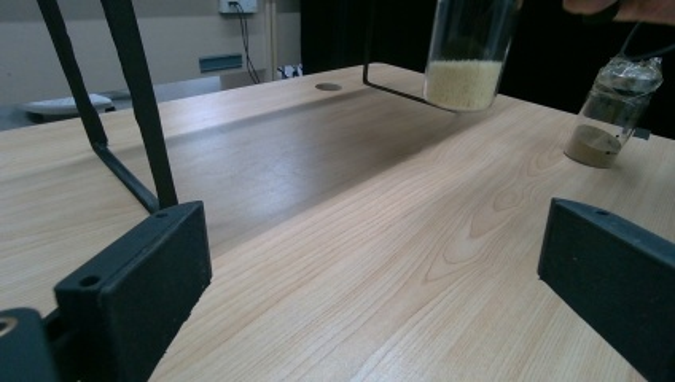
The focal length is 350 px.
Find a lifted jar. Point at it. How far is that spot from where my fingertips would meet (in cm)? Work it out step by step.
Where the fingertips would meet: pixel (366, 214), depth ≈ 11.4 cm
Lifted jar: pixel (464, 61), depth ≈ 32.7 cm
Ahead = object depth − fingertip depth = 32.7 − 11.4 = 21.3 cm
Right of the fingertips ≈ 11.1 cm
Down from the fingertips ≈ -13.1 cm
Total distance = √(ahead² + right² + down²) = √(21.3² + 11.1² + (-13.1)²) = 27.4 cm
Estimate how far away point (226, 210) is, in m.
0.355
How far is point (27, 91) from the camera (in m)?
1.264
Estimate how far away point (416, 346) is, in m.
0.236
